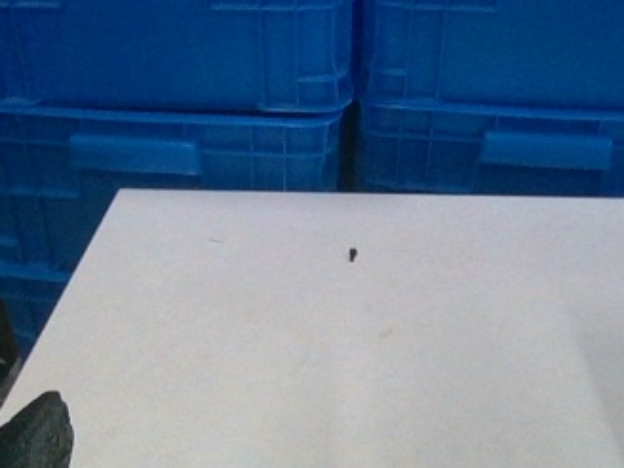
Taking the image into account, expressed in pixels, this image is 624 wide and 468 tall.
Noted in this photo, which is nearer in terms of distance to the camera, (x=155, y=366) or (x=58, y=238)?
(x=155, y=366)

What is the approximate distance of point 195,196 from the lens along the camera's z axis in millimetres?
593

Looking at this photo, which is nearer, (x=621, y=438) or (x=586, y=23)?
(x=621, y=438)

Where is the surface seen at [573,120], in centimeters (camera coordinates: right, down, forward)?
(20.7, -9.0, 60.4)

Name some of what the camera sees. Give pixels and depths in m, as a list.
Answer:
- white table (421, 381): 0.423 m

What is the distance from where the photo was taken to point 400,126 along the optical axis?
626 millimetres

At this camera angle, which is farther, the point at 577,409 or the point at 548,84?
the point at 548,84

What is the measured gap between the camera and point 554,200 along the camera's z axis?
0.58 m

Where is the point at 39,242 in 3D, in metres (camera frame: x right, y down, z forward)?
(-0.237, 0.007, 0.672)

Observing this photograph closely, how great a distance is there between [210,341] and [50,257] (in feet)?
0.94

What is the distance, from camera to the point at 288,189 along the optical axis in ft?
2.01

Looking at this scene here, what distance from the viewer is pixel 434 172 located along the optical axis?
0.64 metres

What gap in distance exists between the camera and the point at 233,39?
0.56 meters

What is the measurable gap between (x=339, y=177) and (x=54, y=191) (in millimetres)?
238

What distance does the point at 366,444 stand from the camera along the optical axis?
0.38m

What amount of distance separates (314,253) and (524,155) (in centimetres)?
20.4

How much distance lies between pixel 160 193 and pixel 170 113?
0.06 metres

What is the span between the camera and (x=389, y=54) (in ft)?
1.97
